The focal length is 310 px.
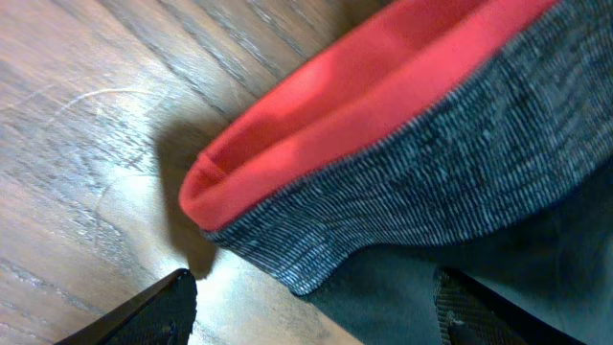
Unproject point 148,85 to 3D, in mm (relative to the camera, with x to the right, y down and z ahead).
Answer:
(-41, -22, 78)

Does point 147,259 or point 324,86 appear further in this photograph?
point 147,259

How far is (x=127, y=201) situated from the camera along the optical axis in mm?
90

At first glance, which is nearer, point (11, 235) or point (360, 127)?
point (360, 127)

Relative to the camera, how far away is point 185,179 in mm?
83

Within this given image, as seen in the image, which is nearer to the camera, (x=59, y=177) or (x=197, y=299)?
(x=59, y=177)

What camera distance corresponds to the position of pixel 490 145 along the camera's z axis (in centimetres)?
6.1

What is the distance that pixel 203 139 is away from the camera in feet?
0.278

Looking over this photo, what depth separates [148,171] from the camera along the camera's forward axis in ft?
0.285

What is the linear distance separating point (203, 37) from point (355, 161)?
4.8 centimetres

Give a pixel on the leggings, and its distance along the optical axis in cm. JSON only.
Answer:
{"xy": [451, 164], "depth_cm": 6.2}

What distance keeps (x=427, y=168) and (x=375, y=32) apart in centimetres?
3.6

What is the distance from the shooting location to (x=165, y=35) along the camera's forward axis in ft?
0.244

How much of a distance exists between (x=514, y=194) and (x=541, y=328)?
2.6 centimetres

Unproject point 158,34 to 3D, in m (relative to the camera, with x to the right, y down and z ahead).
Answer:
(-0.036, -0.033, 0.074)

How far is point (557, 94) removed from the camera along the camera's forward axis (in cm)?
6.2

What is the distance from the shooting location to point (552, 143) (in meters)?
0.064

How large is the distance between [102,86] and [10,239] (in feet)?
0.185
